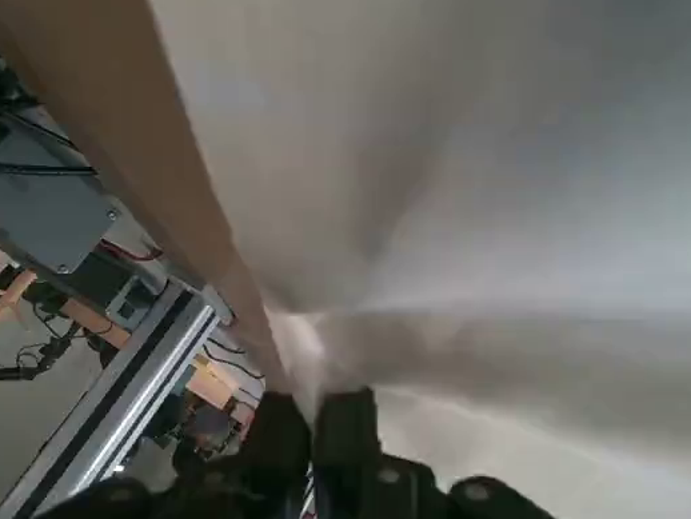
Operator: Which one's further back, the spot at pixel (44, 244) or the spot at pixel (199, 308)?
(1) the spot at pixel (199, 308) (2) the spot at pixel (44, 244)
Robot: 1
Operator: Which is more close to camera, the spot at pixel (79, 352) or the spot at pixel (95, 170)?
(1) the spot at pixel (95, 170) (2) the spot at pixel (79, 352)
Robot: 1
Operator: Could you figure out which of the spot at pixel (32, 254) and the spot at pixel (48, 99) is farther away?
(1) the spot at pixel (48, 99) (2) the spot at pixel (32, 254)
Robot: 2
Operator: Give the depth of the spot at pixel (19, 200) relative to the camera.
(1) 0.281 m (2) 0.128 m
Robot: 1
